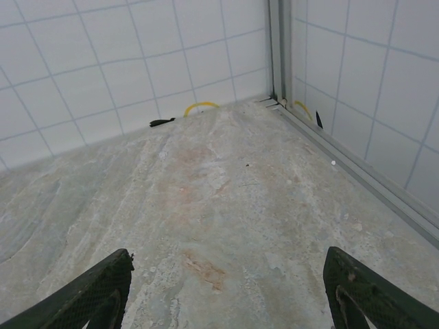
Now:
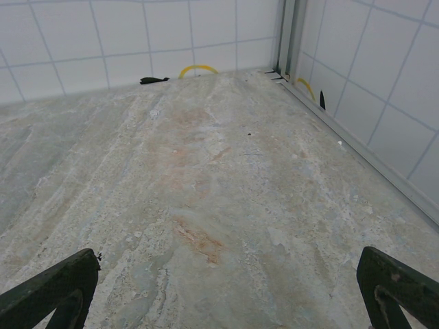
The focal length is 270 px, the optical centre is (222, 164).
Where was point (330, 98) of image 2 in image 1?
[325, 117]
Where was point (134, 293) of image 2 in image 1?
[151, 322]
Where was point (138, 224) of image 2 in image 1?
[153, 260]
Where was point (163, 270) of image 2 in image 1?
[175, 300]
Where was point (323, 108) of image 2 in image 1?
[320, 127]
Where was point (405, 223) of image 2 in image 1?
[393, 236]
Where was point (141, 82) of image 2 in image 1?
[151, 125]
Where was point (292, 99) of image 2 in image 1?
[287, 124]
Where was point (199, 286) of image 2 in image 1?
[206, 312]
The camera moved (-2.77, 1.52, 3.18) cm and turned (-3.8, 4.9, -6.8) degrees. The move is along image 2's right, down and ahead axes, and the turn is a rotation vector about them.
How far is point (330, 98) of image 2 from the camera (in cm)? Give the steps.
In image 1: (325, 117)
Lens distortion: small
With the camera's turn undone = (325, 117) rotated by (3.8, -4.9, 6.8) degrees = (306, 111)
Disparity in x = 306 - 330 = -24 px
Pixels from centre = 306 - 222 = 84 px
Depth = (focal length × move right - pixels from centre × move ahead) / disparity = (270 × (-2.77) - 84 × 3.18) / (-24) = (-747.9 - 267.12) / (-24) = -1015.02 / (-24) = 42.3 cm
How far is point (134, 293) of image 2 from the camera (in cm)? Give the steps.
In image 1: (151, 322)
Lens distortion: small
With the camera's turn undone = (151, 322) rotated by (3.8, -4.9, 6.8) degrees = (111, 292)
Disparity in x = 111 - 134 = -23 px
Pixels from centre = 111 - 222 = -111 px
Depth = (focal length × move right - pixels from centre × move ahead) / disparity = (270 × (-2.77) - (-111) × 3.18) / (-23) = (-747.9 - (-352.98)) / (-23) = -394.92 / (-23) = 17.2 cm
